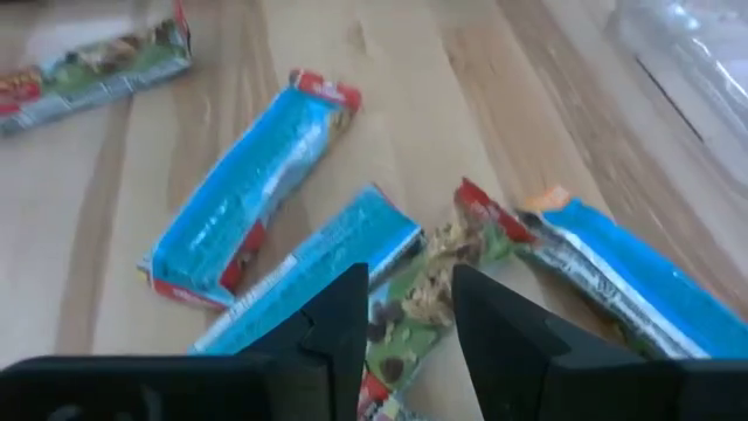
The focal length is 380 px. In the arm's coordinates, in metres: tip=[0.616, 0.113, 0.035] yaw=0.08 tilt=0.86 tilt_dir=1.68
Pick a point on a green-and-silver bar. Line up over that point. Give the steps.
Green-and-silver bar: at (438, 287)
Spot straight below the gripper: (408, 303)
Gap right in the picture ~ 0.012 m
Gap up in the picture ~ 0.006 m
Picture right, in the arm's axes = (cos(yaw), sin(yaw)) = (cos(0.08), sin(0.08)) = (0.997, 0.080)
Picture up, in the arm's axes = (-sin(yaw), cos(yaw)) = (-0.080, 0.997)
Move = gap right * picture right + gap up * picture up = 0.012 * (0.997, 0.080) + 0.006 * (-0.080, 0.997) = (0.011, 0.007) m
Goal = tip + move = (0.616, 0.113) + (0.011, 0.007) = (0.627, 0.120) m
Distance to move = sqrt(0.011**2 + 0.007**2) = 0.013 m
Lined up before moving (within 0.02 m)? 0.013 < 0.02, so yes
